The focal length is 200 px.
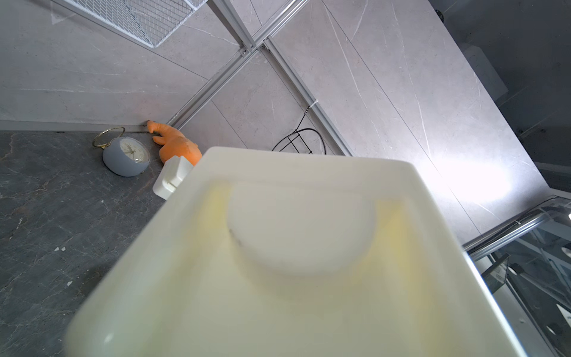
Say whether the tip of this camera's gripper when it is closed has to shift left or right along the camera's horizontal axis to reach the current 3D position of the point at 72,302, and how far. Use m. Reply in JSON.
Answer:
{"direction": "left", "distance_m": 0.303}

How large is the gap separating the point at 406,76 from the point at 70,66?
2.810 ft

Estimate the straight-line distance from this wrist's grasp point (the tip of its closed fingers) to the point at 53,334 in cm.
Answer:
36.7

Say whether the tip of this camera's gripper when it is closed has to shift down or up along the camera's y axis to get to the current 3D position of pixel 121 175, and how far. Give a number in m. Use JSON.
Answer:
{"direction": "up", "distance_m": 0.039}

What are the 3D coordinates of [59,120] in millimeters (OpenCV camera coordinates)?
(-490, -102, 431)

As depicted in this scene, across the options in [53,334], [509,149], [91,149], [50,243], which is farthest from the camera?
[509,149]

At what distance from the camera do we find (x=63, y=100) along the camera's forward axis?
40.4 centimetres

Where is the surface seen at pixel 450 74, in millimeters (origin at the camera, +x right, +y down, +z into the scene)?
(533, -289, 641)

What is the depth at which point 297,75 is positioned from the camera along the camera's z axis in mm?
703

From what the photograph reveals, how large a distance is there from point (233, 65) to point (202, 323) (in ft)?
2.52

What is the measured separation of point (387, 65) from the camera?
26.21 inches

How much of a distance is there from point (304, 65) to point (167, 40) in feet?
1.39

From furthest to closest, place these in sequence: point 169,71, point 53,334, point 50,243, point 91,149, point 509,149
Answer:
point 509,149 > point 169,71 > point 91,149 > point 50,243 > point 53,334

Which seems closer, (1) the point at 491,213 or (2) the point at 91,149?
(2) the point at 91,149

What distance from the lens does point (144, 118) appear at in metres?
0.64

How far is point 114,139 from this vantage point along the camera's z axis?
45.2 centimetres

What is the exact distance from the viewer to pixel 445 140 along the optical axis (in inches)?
26.31

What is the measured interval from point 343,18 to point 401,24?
7.36 inches

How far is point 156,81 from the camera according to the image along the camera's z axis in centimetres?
54.2

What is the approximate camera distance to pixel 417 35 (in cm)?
64.1

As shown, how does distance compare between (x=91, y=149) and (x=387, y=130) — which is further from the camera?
(x=387, y=130)

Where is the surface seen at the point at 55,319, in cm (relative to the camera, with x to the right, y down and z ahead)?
(-30.3, 18.4, 26.3)

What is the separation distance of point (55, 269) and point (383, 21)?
0.95 metres

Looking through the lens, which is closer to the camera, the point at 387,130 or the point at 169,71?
the point at 169,71

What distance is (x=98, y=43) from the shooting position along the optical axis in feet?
1.20

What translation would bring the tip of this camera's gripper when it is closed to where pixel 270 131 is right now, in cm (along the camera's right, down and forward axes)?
(-5.4, -19.3, 67.0)

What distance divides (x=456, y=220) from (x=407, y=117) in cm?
37.9
